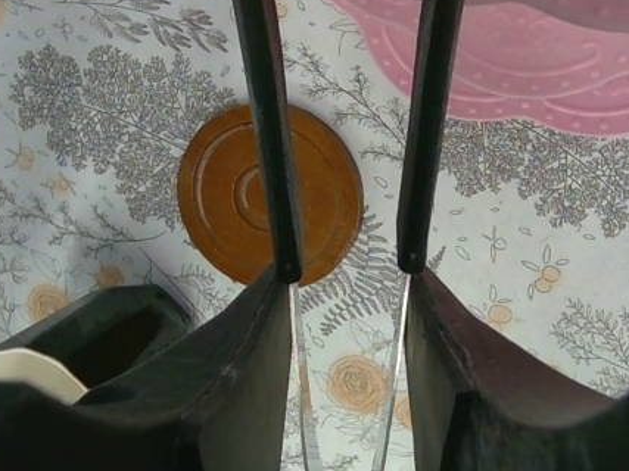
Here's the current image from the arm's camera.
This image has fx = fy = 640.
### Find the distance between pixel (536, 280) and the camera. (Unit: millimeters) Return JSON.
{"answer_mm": 343}

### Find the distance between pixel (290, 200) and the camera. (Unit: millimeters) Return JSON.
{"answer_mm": 127}

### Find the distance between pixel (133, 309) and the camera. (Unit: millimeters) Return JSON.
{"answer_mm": 369}

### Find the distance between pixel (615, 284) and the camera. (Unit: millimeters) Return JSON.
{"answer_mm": 332}

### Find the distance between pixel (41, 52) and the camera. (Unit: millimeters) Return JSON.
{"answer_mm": 388}

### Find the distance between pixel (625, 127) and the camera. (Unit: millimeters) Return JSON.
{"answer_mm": 285}

